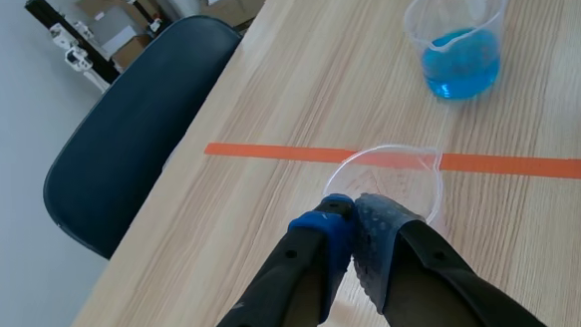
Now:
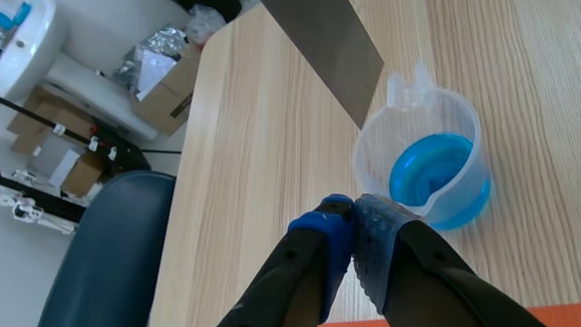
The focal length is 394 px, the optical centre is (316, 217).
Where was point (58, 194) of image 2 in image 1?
[107, 59]
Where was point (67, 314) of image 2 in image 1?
[121, 106]
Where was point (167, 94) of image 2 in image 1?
[236, 7]
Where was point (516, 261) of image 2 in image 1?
[494, 128]
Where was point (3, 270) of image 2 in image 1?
[39, 104]
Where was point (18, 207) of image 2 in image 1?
[71, 52]
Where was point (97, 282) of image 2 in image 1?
[152, 92]
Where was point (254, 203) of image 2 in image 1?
[306, 64]
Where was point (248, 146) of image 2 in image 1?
[316, 24]
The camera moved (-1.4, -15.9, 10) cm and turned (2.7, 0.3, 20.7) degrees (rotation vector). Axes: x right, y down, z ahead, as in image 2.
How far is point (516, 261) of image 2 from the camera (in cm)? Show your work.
Same point in image 1: (494, 128)
Lens distortion: small
Corrected for the turn = (494, 128) rotated by (-2.7, -0.3, -20.7) degrees = (450, 91)
Parallax in y = 91 - 261 = -170 px
Pixels from centre = 91 - 217 = -126 px
Depth = (focal length * move down - pixels from centre * move ahead) / parallax = (394 * (-15.9) - (-126) * 10) / (-170) = (-6264.6 - (-1260)) / (-170) = -5004.6 / (-170) = 29.4 cm
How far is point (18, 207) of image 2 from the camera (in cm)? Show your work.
Same point in image 1: (71, 52)
Lens distortion: small
Corrected for the turn = (71, 52) rotated by (-2.7, -0.3, -20.7) degrees = (32, 168)
Parallax in y = 168 - 207 = -39 px
Pixels from centre = 168 - 217 = -49 px
Depth = (focal length * move down - pixels from centre * move ahead) / parallax = (394 * (-15.9) - (-49) * 10) / (-39) = (-6264.6 - (-490)) / (-39) = -5774.6 / (-39) = 148.1 cm
